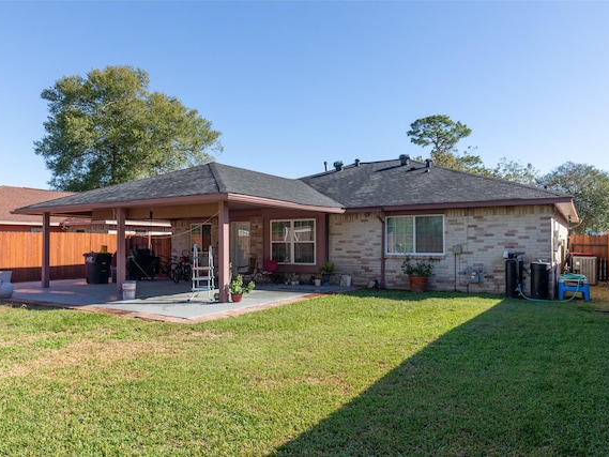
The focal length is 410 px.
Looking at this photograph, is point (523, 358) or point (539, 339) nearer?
point (523, 358)

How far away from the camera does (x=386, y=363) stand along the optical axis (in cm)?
484

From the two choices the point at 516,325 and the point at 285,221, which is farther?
the point at 285,221

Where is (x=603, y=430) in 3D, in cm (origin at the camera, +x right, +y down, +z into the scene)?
(226, 153, 315)

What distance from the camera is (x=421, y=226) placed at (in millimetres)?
11970

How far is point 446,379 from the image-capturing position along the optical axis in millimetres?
4276

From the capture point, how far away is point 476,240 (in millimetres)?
11146

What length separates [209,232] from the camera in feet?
51.0

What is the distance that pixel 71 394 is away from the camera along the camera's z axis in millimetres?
3890

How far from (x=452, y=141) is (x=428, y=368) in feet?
106

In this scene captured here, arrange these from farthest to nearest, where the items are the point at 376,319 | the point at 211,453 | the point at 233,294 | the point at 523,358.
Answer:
1. the point at 233,294
2. the point at 376,319
3. the point at 523,358
4. the point at 211,453

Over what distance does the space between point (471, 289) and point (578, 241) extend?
393 inches

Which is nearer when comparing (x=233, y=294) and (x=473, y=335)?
(x=473, y=335)

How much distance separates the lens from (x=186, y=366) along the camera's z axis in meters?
4.71

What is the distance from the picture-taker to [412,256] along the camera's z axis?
471 inches

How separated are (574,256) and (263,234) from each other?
11.5m

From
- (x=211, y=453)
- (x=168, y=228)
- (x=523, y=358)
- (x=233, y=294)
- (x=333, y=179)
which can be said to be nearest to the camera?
(x=211, y=453)

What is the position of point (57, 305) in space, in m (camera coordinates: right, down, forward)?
(-5.54, 1.73, 9.04)

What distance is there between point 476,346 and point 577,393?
168 cm

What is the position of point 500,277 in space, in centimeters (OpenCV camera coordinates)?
(515, 130, 1088)

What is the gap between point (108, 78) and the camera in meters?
25.1

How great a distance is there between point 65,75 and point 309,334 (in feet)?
84.8

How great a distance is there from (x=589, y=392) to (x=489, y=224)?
7.62 m
